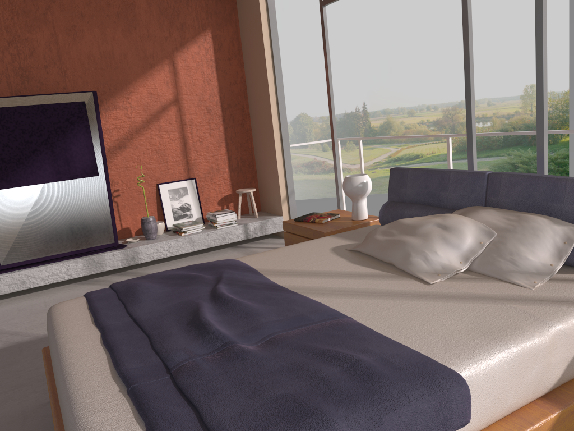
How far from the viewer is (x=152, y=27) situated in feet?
17.9

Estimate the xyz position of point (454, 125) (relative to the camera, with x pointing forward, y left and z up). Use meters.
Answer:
(21.28, -7.16, 3.85)

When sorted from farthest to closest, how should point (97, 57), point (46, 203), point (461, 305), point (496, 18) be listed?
point (496, 18) → point (97, 57) → point (46, 203) → point (461, 305)

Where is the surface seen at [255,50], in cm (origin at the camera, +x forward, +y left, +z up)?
(569, 36, 189)

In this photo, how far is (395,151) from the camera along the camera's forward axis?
21950 mm

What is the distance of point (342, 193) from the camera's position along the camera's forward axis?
6225mm

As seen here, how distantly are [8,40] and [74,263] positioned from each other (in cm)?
225

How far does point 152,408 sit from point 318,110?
21.5 metres

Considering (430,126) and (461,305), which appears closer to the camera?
(461,305)

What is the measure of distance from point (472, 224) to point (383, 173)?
66.0 feet

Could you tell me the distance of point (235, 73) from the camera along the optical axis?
5.97m

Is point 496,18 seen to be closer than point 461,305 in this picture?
No

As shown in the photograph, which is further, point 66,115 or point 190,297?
point 66,115

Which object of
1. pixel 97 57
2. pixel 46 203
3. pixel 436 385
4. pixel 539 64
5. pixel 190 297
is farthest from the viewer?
pixel 97 57

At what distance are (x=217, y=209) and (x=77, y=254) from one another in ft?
5.71

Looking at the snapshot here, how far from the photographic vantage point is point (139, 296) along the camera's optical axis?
95.1 inches

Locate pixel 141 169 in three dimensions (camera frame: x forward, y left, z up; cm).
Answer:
(518, 152, 48)

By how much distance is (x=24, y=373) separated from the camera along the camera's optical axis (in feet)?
10.2

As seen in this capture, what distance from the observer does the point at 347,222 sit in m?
3.76

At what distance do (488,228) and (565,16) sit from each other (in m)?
21.5

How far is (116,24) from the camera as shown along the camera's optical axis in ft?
17.3

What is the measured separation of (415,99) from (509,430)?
21.1m

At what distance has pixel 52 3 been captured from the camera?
16.3 feet
